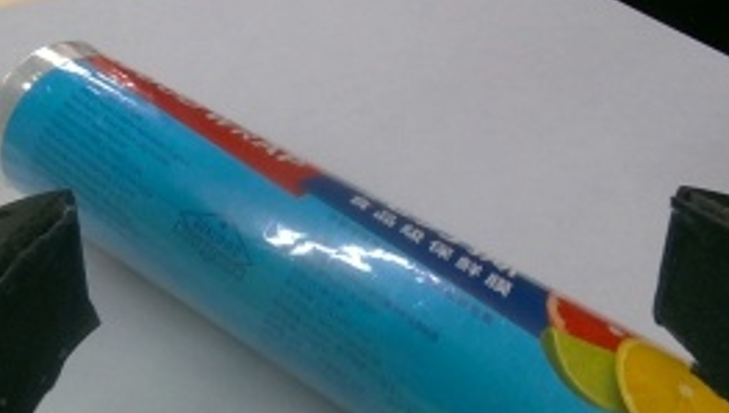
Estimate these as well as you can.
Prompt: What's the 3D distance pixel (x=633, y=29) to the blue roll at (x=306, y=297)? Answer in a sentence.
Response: distance from pixel (x=633, y=29) to the blue roll at (x=306, y=297) is roughly 38.1 cm

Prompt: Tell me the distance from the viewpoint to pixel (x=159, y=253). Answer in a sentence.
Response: Looking through the camera, pixel (x=159, y=253) is about 17.1 cm away.

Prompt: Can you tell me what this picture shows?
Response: A shiny blue roll of food wrap with red and dark blue bands and pictures of fruit lies on a pale surface, with a dark gripper jaw at each side.

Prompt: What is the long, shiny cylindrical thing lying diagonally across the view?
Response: A roll of food wrap

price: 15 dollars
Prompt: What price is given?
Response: The price given is 15 dollars.

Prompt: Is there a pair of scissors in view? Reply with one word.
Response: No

